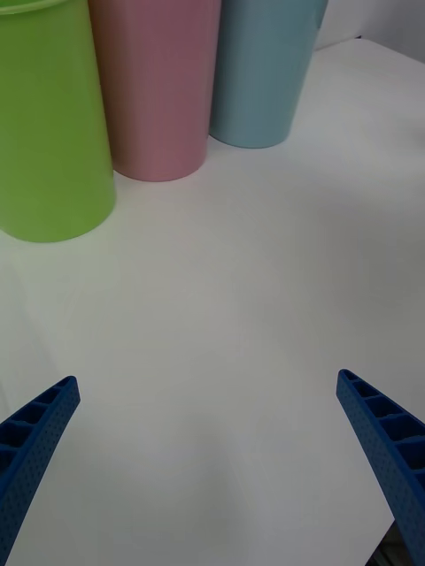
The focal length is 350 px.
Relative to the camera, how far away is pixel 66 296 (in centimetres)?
35.3

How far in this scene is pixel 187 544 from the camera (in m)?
0.23

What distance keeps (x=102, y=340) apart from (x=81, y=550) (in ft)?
0.52

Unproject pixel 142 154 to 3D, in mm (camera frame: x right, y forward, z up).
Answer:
(-88, 441, 166)

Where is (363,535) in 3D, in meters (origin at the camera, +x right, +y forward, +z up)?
(0.104, 0.235, -0.171)

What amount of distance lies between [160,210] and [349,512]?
0.36 m

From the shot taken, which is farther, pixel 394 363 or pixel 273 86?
pixel 273 86

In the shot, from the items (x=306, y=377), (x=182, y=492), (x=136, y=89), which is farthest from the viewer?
(x=136, y=89)

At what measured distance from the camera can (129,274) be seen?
37.4 centimetres

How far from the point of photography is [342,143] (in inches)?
22.07

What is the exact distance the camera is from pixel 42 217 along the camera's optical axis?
36.6 centimetres

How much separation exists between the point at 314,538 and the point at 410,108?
2.375ft

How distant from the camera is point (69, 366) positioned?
305 mm

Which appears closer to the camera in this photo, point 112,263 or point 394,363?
point 394,363

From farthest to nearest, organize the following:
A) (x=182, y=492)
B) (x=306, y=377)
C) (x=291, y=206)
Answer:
(x=291, y=206)
(x=306, y=377)
(x=182, y=492)

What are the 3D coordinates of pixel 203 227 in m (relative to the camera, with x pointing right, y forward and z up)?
(-0.010, 0.424, 0.070)

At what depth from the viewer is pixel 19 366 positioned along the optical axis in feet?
1.00

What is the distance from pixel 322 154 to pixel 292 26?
18.3 cm

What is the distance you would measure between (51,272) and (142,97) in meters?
0.21

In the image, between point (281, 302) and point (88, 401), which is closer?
point (88, 401)

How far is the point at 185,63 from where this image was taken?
0.36 m

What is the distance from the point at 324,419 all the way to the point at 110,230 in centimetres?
30.6

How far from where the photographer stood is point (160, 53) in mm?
344
